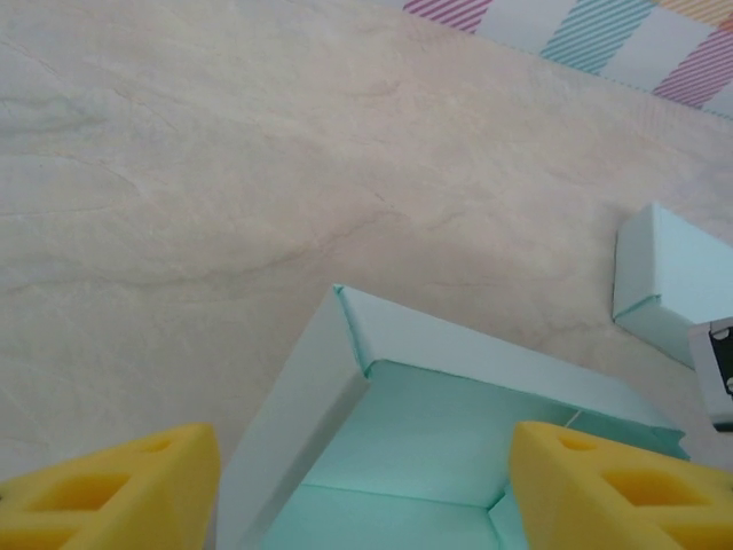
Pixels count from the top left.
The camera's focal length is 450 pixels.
Q: What's the distance to the paper box at (x=672, y=285) from the camera position?
A: 32.2 cm
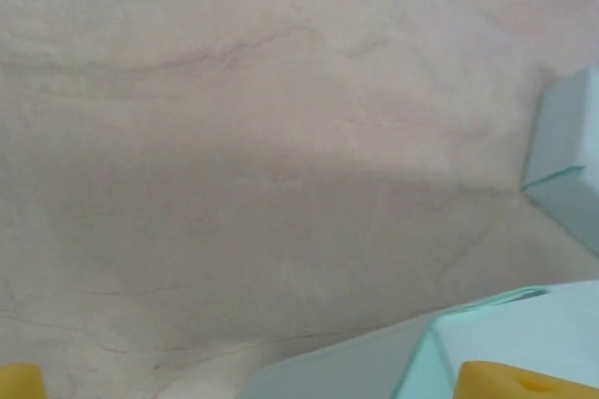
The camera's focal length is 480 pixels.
Q: What's the distance to the paper box at (x=586, y=168) from the camera position?
A: 30.7 cm
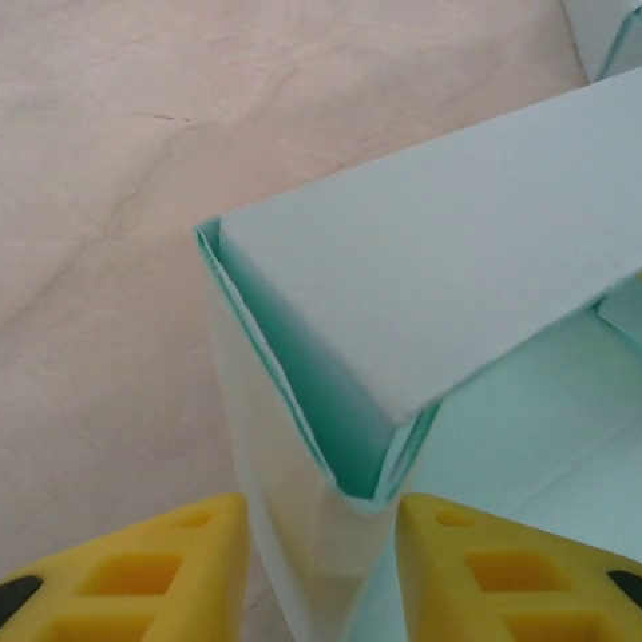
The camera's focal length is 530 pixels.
Q: What's the distance to the paper box at (x=403, y=300) from the camera position?
A: 6.6 cm
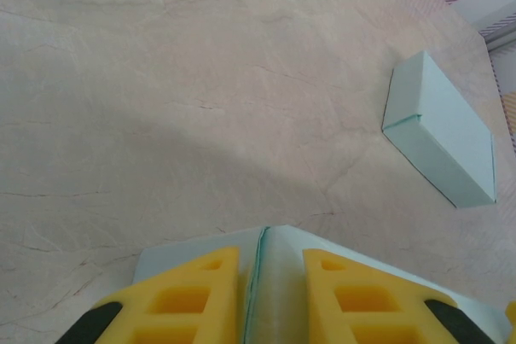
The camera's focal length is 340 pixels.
Q: What's the distance to the paper box at (x=431, y=124) from the camera position?
A: 32.0 cm
